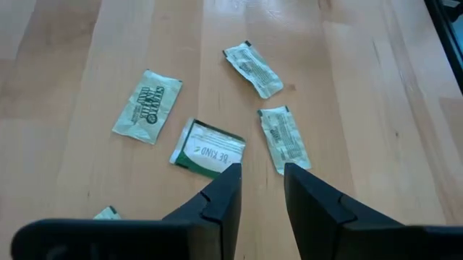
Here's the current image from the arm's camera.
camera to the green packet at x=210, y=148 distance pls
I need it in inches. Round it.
approximately 7 inches
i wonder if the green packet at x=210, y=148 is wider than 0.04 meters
yes
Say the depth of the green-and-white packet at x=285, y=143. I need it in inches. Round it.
approximately 8 inches
